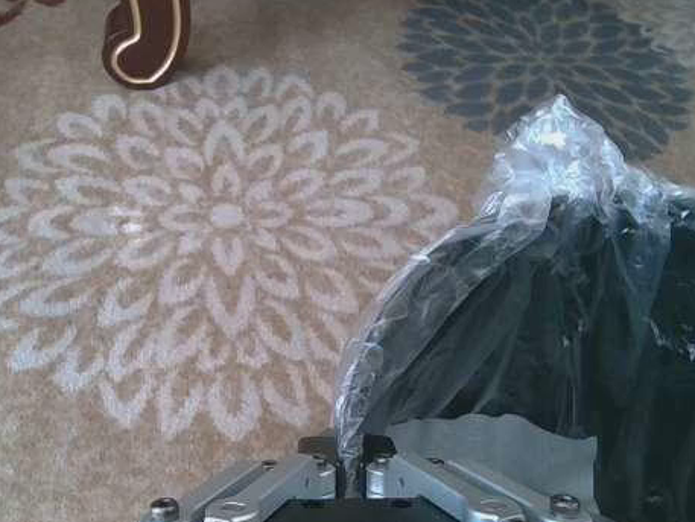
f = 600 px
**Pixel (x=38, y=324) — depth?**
0.478 m

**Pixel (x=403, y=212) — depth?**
0.611 m

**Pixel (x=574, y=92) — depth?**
0.772 m

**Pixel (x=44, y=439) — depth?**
0.424 m

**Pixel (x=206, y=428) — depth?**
0.448 m

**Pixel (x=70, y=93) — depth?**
0.647 m

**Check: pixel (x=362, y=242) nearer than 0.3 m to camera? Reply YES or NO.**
NO

